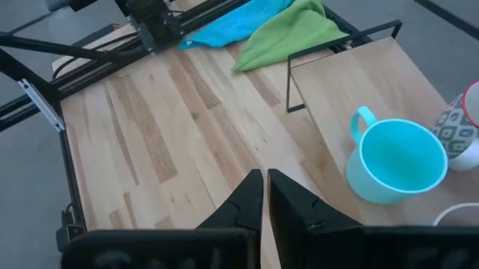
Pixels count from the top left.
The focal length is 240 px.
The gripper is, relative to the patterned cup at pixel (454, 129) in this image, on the left.
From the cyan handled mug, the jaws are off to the left as seen in the photo.
